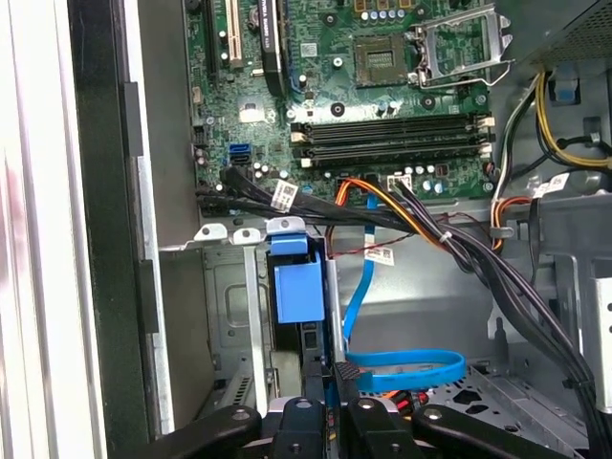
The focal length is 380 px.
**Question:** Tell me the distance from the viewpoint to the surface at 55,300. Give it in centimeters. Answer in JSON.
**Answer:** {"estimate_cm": 33.6}

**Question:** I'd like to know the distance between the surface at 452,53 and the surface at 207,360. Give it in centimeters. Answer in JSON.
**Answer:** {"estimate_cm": 32.1}

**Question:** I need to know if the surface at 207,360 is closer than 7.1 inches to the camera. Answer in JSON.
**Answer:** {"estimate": false}

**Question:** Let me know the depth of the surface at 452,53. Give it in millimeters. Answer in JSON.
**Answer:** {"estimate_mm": 312}

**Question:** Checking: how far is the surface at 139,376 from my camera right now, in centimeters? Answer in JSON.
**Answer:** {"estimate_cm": 15.8}

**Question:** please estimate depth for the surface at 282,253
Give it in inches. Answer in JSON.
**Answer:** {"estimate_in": 6.9}

